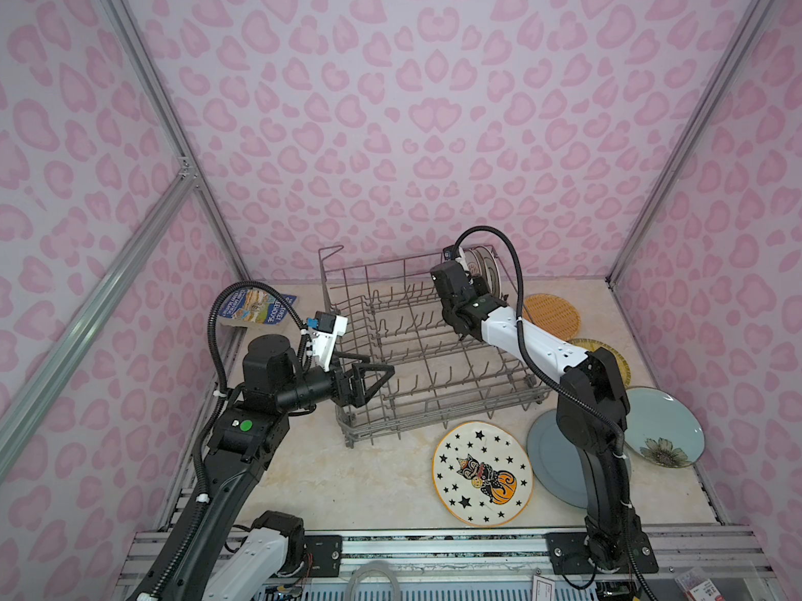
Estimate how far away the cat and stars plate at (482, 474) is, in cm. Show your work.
True size ≈ 22.2 cm
Opposite edges: (431, 474), (534, 474)
Apparent size = 534 − 431 = 103 px
Focal length ≈ 380 px
Depth = focal length × true size / apparent size = 380 × 22.2 / 103 = 81.9 cm
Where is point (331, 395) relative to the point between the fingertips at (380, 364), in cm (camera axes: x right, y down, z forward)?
-7.3, 4.2, -6.5
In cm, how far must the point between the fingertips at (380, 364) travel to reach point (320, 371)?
11.4
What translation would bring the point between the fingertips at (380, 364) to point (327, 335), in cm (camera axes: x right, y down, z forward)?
-7.9, -5.3, -6.4
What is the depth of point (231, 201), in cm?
103.7
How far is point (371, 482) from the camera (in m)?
0.842
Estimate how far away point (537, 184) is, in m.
1.021
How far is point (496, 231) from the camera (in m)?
0.733
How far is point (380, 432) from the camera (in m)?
0.871
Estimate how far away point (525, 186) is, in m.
1.024
